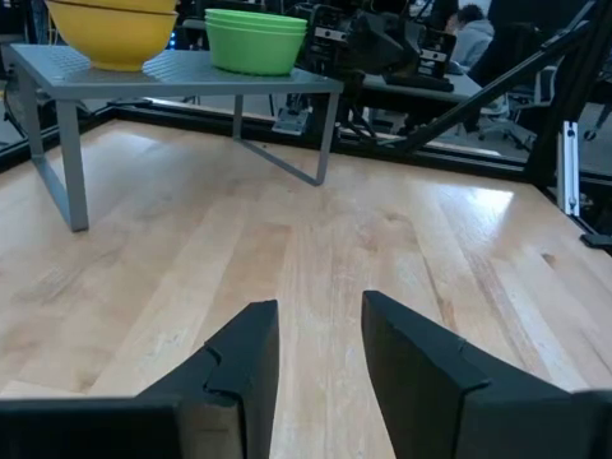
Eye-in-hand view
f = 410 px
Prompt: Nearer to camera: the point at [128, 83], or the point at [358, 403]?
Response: The point at [358, 403].

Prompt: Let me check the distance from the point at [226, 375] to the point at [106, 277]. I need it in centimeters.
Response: 29.9 centimeters.

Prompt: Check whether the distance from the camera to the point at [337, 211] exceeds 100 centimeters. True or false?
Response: False.

